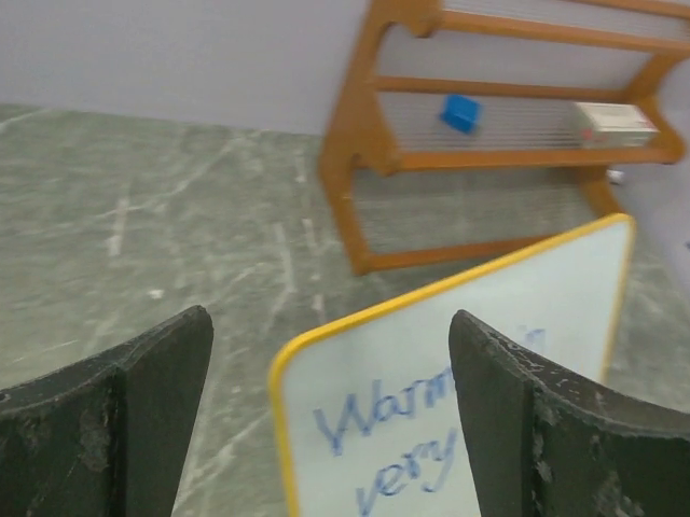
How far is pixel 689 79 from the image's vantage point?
0.734m

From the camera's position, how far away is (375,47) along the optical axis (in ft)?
1.566

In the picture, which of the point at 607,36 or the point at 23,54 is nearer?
the point at 607,36

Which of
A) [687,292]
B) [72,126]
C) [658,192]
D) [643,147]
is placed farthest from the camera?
[658,192]

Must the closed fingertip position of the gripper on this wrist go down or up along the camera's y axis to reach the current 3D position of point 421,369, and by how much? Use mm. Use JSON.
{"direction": "down", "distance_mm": 56}

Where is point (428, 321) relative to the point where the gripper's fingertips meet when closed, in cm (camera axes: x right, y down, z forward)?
(5.8, 2.2, 14.7)

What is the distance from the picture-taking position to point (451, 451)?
0.365 m

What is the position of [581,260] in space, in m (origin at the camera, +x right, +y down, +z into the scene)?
(0.193, 0.001, 0.375)

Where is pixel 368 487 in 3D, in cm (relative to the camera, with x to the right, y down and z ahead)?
(1.6, 15.5, 31.3)

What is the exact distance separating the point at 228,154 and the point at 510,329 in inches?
17.55

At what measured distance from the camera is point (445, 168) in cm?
50.4

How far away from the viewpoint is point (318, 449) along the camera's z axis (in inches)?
10.82

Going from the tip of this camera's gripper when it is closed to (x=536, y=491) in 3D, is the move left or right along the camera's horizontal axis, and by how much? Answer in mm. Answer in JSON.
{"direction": "right", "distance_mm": 38}

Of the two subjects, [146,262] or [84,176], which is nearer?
[146,262]

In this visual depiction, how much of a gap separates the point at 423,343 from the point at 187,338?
0.662 ft

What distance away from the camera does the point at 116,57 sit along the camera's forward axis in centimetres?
56.1

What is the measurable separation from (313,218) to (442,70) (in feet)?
0.883

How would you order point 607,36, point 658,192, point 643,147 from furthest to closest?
1. point 658,192
2. point 643,147
3. point 607,36

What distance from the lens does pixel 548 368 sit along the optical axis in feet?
0.308

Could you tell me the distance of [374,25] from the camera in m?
0.464

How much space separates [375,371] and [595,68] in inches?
25.05

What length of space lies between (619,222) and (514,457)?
365 mm

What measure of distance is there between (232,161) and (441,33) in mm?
321

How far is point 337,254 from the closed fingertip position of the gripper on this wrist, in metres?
0.445

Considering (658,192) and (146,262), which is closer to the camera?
(146,262)

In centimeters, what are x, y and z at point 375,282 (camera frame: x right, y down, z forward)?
(3.9, 3.1, 58.6)

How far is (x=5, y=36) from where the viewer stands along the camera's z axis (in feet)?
1.708
